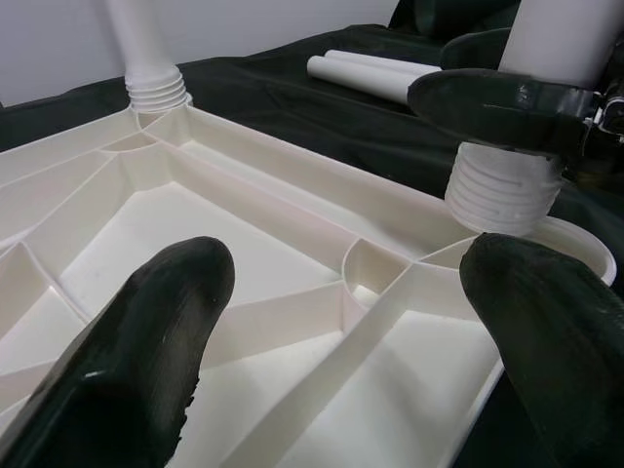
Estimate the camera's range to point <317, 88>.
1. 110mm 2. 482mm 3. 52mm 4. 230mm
2

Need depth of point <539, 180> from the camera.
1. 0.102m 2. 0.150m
2

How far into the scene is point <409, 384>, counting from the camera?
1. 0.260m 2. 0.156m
2

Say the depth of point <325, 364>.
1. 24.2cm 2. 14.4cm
2

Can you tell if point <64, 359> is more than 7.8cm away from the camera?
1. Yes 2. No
2

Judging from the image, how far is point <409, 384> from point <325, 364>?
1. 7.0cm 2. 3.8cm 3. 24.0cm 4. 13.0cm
2

